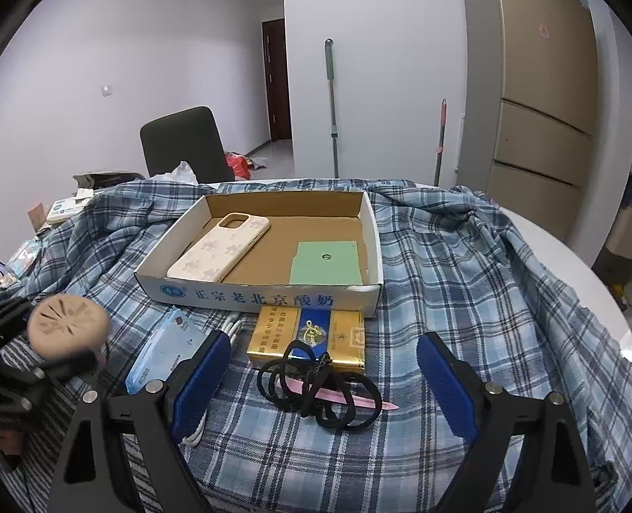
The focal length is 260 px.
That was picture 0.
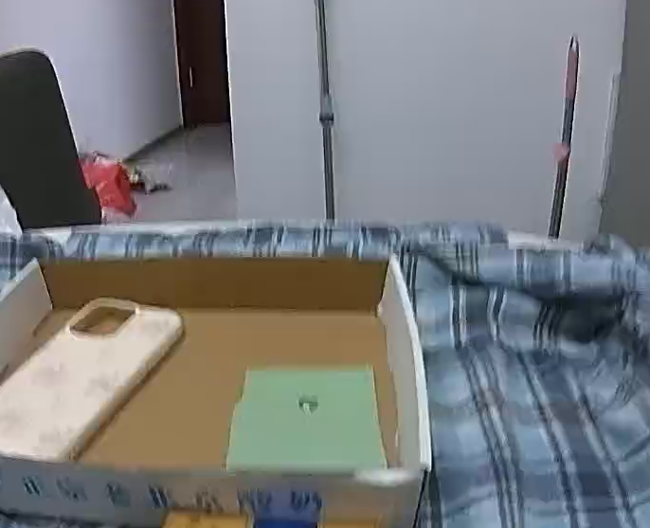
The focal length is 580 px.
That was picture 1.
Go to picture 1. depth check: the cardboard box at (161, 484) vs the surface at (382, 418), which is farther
surface at (382, 418)
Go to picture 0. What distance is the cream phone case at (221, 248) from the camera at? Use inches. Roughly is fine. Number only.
12
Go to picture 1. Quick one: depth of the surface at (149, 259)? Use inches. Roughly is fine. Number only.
14
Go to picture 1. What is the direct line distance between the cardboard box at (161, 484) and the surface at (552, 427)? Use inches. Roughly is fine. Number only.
8
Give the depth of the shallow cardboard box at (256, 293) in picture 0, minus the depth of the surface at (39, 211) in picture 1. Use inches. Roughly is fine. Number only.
-36
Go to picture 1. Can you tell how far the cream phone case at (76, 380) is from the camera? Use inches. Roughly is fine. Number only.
11
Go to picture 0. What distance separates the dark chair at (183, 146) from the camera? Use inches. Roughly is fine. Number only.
37
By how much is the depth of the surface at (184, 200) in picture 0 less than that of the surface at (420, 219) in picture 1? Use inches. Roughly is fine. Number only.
43
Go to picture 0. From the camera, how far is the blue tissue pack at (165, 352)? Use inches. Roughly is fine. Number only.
6
